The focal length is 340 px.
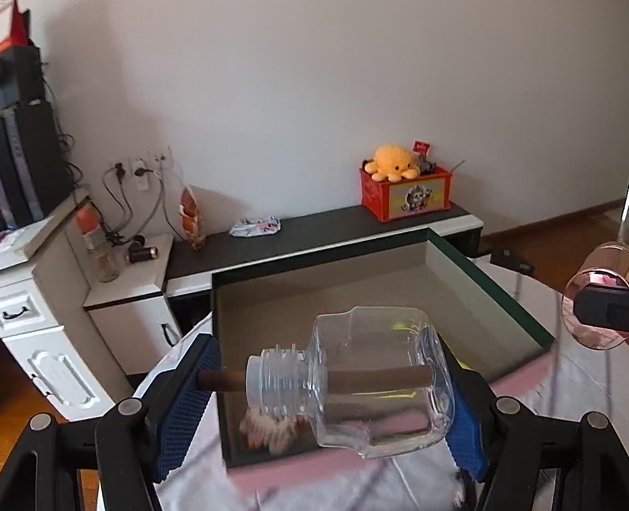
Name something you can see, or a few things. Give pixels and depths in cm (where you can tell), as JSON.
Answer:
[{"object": "clear plastic bottle", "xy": [368, 385]}, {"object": "pink box", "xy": [296, 471], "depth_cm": 19.8}]

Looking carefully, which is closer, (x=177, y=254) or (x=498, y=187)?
(x=177, y=254)

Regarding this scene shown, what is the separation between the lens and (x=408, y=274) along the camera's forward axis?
430mm

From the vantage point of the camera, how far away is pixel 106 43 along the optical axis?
85.8 centimetres

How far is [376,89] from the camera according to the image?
4.009 ft

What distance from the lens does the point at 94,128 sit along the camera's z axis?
994 mm

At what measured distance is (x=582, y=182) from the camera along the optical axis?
5.964ft

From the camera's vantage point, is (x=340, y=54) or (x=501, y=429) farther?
(x=340, y=54)

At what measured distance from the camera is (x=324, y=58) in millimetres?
1113

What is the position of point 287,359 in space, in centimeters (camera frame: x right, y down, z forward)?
(-0.9, 3.5, 10.8)

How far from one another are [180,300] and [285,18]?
105.6cm

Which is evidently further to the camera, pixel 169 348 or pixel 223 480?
pixel 169 348

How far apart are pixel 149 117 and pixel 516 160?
1.797m

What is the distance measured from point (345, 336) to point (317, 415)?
0.030m

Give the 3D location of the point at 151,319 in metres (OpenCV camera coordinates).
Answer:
(-0.530, 0.210, 0.993)

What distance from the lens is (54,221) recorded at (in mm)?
803

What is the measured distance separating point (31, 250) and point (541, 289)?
42.81 inches

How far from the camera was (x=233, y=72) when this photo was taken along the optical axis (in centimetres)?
105.5
